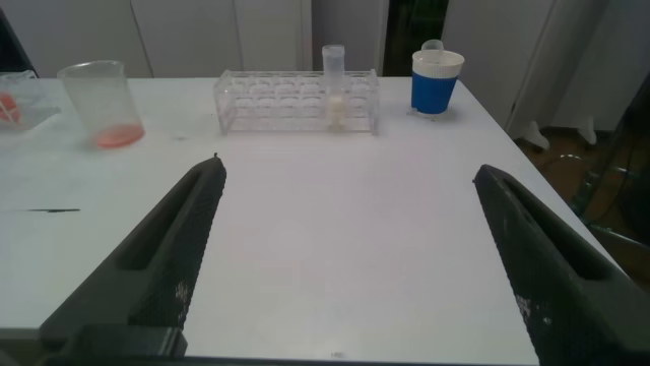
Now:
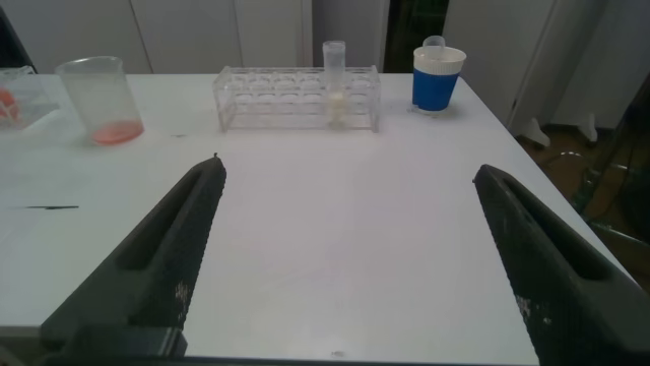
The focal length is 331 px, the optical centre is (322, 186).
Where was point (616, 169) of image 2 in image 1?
[616, 171]
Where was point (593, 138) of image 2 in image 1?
[592, 141]
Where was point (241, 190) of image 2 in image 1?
[241, 193]
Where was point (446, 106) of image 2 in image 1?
[445, 109]
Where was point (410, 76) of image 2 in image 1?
[409, 80]
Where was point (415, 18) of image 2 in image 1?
[414, 22]
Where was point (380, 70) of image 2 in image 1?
[379, 74]
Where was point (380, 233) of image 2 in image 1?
[379, 235]
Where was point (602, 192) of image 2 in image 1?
[602, 195]
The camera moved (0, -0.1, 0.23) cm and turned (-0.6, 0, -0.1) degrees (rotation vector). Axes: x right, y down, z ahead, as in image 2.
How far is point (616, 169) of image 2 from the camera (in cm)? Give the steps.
Same point in image 1: (616, 171)
Lens distortion: small
Without the rotation = (616, 171) rotated by (0.6, 0, 0.1) degrees = (616, 168)
Shift in y = 168 - 169 = -1 px, too small to triangulate
Depth ≈ 151.9 cm
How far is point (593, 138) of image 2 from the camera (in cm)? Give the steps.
Same point in image 1: (592, 141)
Lens distortion: small
Without the rotation = (592, 141) rotated by (0.6, 0, 0.1) degrees = (592, 138)
Shift in x = 592 - 593 = -1 px, too small to triangulate
Depth ≈ 170.9 cm
